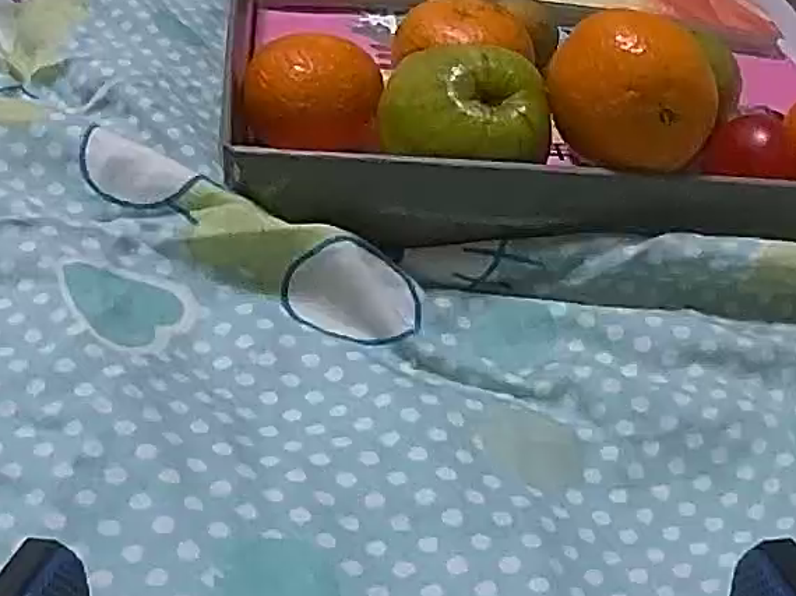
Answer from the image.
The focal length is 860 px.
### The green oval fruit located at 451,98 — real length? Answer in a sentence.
The estimated length of the green oval fruit located at 451,98 is 4 cm.

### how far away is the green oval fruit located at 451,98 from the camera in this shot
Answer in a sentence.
From where the picture was taken, the green oval fruit located at 451,98 is about 19 cm away.

